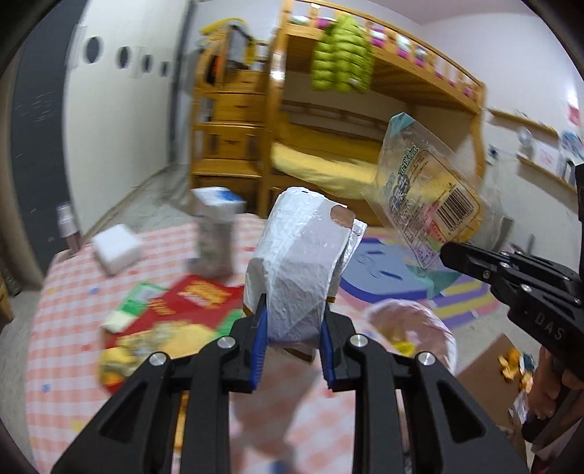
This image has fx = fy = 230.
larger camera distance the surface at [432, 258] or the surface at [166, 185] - the surface at [166, 185]
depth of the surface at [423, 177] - 143 mm
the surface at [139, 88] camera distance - 1092 mm
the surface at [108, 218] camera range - 1126 mm
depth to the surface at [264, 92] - 1564 mm
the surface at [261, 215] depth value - 1385 mm
